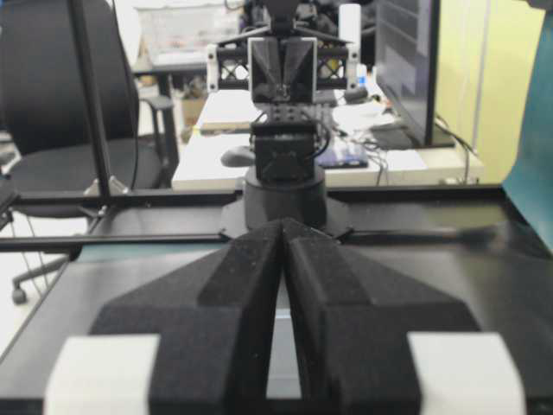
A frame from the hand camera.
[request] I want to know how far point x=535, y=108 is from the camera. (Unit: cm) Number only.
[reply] 81.5
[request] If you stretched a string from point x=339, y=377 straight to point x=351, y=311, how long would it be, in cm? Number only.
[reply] 1.0
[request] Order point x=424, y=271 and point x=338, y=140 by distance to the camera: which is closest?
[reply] point x=424, y=271
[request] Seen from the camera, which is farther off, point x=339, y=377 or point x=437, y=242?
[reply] point x=437, y=242
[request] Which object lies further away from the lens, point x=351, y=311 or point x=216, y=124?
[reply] point x=216, y=124
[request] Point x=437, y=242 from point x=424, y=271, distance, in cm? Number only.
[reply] 7.8
